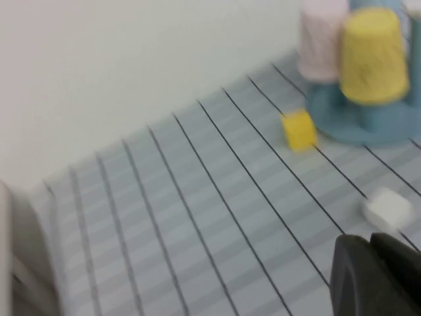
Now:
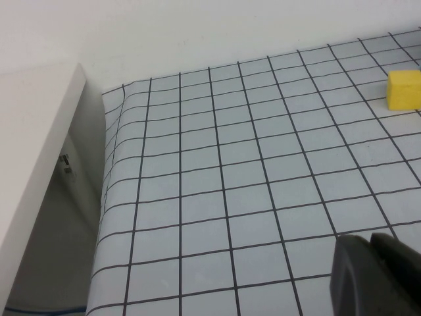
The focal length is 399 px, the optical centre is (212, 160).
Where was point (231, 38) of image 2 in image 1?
[136, 108]
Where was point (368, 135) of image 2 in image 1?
[278, 180]
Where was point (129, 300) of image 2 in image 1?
out of view
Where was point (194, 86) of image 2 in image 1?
[113, 161]
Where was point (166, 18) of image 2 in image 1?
[67, 108]
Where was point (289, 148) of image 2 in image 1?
[216, 210]
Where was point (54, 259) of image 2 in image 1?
out of view
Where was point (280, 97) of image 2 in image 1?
[196, 157]
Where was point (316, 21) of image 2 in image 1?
[208, 74]
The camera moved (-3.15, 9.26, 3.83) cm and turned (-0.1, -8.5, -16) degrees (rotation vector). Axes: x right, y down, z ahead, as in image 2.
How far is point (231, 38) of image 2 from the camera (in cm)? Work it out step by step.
Same point in image 1: (136, 108)
Lens distortion: small
Without the rotation = (136, 108) rotated by (0.1, 8.5, 16) degrees = (212, 98)
Disparity in y = 98 - 38 = 60 px
Pixels from centre = 98 - 160 = -62 px
Depth = (focal length * move down - pixels from centre * move ahead) / disparity = (399 * 9.26 - (-62) * 3.83) / 60 = (3694.74 - (-237.46)) / 60 = 3932.2 / 60 = 65.5 cm
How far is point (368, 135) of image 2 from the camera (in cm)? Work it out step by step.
Same point in image 1: (278, 180)
Lens distortion: small
Without the rotation = (278, 180) rotated by (0.1, 8.5, 16) degrees = (332, 206)
Disparity in y = 206 - 135 = 71 px
Pixels from centre = 206 - 160 = 46 px
Depth = (focal length * move down - pixels from centre * move ahead) / disparity = (399 * 9.26 - 46 * 3.83) / 71 = (3694.74 - 176.18) / 71 = 3518.56 / 71 = 49.6 cm
